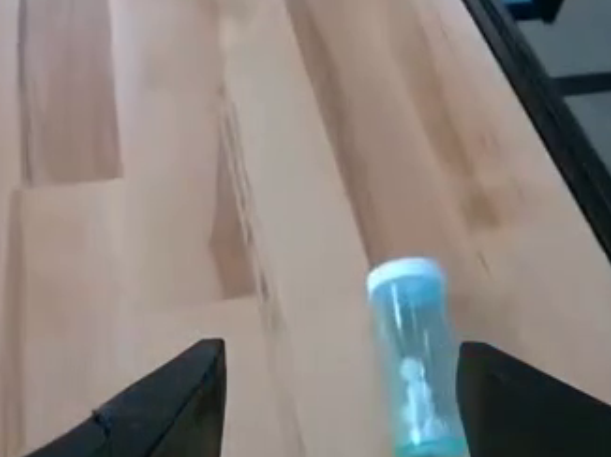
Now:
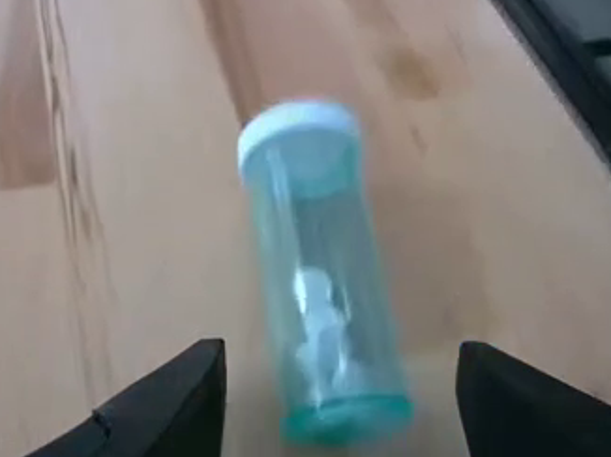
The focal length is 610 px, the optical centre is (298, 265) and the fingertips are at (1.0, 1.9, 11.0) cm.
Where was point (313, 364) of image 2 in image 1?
[413, 417]
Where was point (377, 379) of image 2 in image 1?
[449, 427]
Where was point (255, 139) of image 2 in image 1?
[379, 280]
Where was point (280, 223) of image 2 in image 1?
[394, 332]
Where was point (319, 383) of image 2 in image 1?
[416, 429]
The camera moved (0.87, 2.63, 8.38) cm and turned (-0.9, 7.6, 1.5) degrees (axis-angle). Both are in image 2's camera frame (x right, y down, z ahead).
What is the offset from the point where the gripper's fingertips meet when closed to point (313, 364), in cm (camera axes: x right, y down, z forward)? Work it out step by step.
Match in image 1: (413, 417)
Lens distortion: small
With the camera's turn undone = (413, 417) rotated by (0.9, -7.6, -1.5) degrees = (334, 403)
Disparity in y = 403 − 364 = 39 px
Pixels from centre = 403 − 265 = 138 px
Depth = (focal length × move down − pixels from centre × move ahead) / disparity = (610 × 2.63 − 138 × 8.38) / 39 = (1604.3 − 1156.44) / 39 = 447.86 / 39 = 11.5 cm
Right of the camera = (x − centre x) × depth / focal length = (313 − 298) × 11.5 / 610 = 0.3 cm
Down from the camera = (y − centre y) × depth / focal length = (364 − 265) × 11.5 / 610 = 1.9 cm
From the fingertips = (right, down, depth) − fingertips = (0.3, 1.9, 11.5) − (1.0, 1.9, 11.0) = (-0.7, 0.0, 0.5) cm
Between the fingers? yes
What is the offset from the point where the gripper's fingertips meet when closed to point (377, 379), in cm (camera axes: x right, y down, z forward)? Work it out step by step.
Match in image 1: (449, 427)
Lens distortion: small, but the shift is too small to rely on once the turn is undone
Depth ≈ 10.9 cm
Right of the camera = (x − centre x) × depth / focal length = (377 − 298) × 10.9 / 610 = 1.4 cm
Down from the camera = (y − centre y) × depth / focal length = (379 − 265) × 10.9 / 610 = 2.0 cm
From the fingertips = (right, down, depth) − fingertips = (1.4, 2.0, 10.9) − (1.0, 1.9, 11.0) = (0.4, 0.1, -0.1) cm
Between the fingers? yes
